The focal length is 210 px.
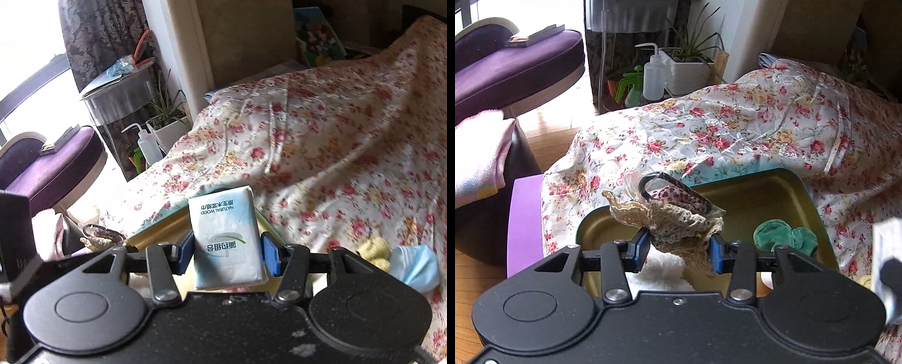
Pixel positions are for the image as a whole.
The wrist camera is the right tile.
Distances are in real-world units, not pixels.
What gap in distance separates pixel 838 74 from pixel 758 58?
28.8cm

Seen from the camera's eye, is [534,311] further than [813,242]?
No

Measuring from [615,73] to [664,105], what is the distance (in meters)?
0.54

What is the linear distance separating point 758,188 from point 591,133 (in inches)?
11.24

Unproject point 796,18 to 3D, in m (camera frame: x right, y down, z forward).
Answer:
(0.276, -0.381, 0.323)

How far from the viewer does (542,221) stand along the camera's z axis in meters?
0.28

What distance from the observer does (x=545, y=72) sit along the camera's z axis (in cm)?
49.9

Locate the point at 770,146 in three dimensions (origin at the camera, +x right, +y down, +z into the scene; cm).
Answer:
(15.5, -5.9, 32.9)

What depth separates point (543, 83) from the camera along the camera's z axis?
0.52 m

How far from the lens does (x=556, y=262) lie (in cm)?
8.1

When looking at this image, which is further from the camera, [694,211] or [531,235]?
[531,235]

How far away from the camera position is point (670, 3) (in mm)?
527

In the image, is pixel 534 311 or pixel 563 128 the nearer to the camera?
pixel 534 311

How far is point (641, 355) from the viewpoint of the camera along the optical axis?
3.7cm

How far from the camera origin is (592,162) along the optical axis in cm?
30.6

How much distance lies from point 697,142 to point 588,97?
92.3 centimetres

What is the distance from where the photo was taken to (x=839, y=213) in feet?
0.87
